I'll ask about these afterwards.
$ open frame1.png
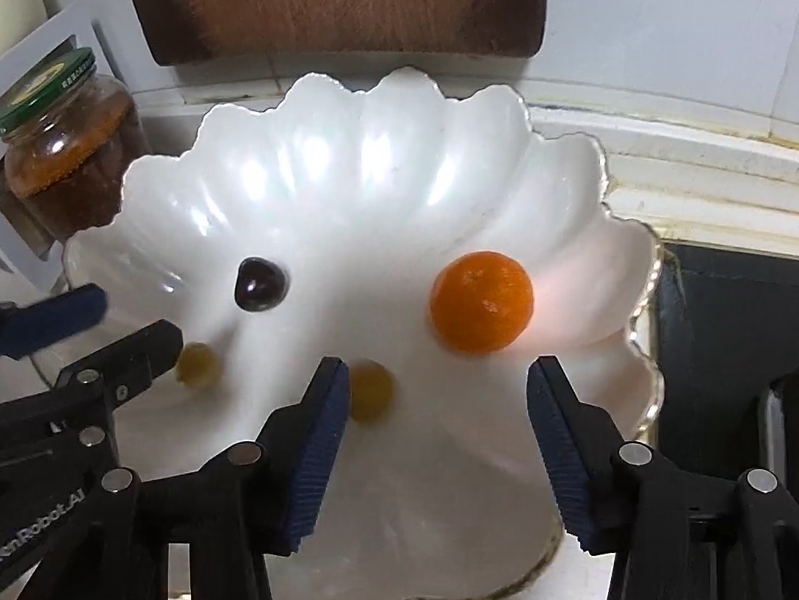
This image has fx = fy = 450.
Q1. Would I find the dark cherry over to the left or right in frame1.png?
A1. left

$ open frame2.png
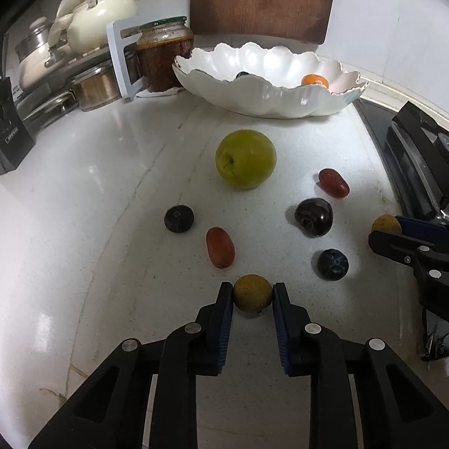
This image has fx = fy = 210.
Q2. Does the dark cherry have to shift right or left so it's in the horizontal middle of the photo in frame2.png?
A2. left

